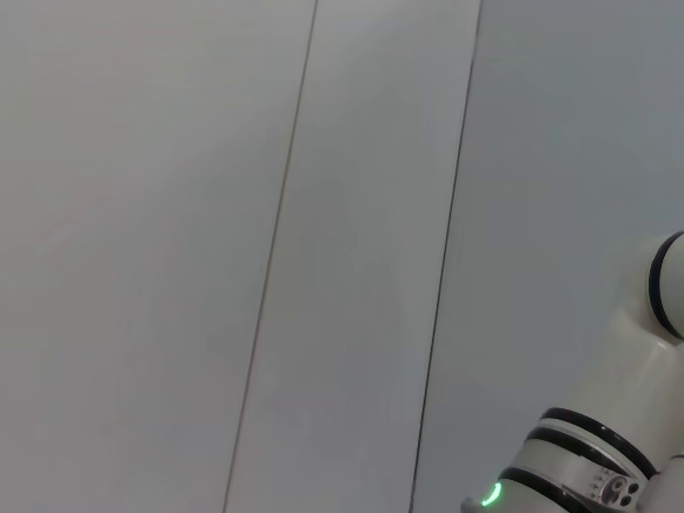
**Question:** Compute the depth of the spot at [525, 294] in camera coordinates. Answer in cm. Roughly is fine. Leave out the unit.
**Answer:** 95

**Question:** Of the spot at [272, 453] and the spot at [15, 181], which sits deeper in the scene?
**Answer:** spot at [272, 453]

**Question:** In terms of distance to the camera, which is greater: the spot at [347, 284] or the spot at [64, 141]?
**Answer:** spot at [347, 284]

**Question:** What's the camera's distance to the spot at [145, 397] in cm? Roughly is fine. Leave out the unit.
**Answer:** 54

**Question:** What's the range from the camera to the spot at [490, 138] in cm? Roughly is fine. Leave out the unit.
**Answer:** 103

